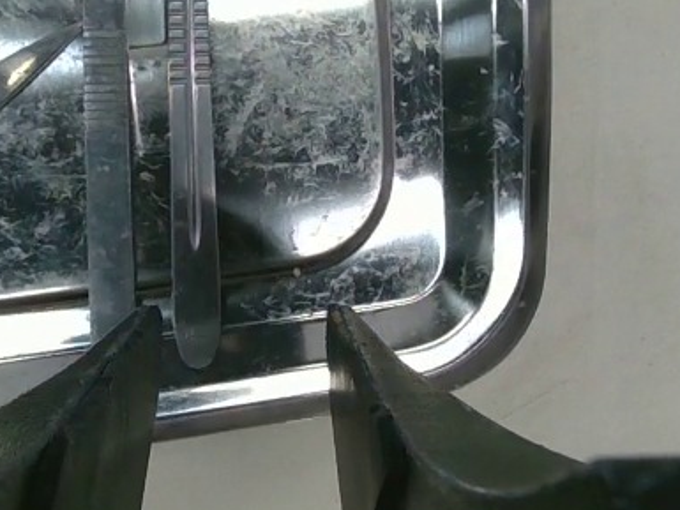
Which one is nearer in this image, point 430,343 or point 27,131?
point 27,131

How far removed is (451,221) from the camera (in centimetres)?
18.5

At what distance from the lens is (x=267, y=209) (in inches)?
6.76

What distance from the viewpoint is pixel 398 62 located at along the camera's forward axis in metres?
0.17

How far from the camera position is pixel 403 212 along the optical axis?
181mm

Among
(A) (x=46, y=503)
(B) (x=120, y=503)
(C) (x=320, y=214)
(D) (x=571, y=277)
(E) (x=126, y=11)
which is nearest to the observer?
(A) (x=46, y=503)

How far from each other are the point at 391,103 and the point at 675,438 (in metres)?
0.14

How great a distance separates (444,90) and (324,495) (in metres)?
0.12

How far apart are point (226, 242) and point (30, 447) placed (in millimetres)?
99

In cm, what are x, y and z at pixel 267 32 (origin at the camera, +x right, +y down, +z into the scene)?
(-1.7, -5.3, 15.9)

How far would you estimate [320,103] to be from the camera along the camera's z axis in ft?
0.55

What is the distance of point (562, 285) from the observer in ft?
0.66

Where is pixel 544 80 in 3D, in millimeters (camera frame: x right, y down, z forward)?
(51, -44, 173)

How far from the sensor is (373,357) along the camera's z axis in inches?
4.38

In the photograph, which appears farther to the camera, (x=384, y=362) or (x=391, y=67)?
(x=391, y=67)

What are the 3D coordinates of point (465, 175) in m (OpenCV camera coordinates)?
(0.032, -0.021, 0.181)

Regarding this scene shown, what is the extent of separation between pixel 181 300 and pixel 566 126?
4.39 inches

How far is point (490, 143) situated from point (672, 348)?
90 millimetres

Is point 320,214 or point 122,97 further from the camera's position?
point 320,214

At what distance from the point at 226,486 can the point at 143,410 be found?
0.08 m

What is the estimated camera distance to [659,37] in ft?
0.61

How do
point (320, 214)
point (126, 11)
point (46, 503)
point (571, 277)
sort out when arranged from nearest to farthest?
point (46, 503), point (126, 11), point (320, 214), point (571, 277)

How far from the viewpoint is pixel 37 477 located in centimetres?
6.7
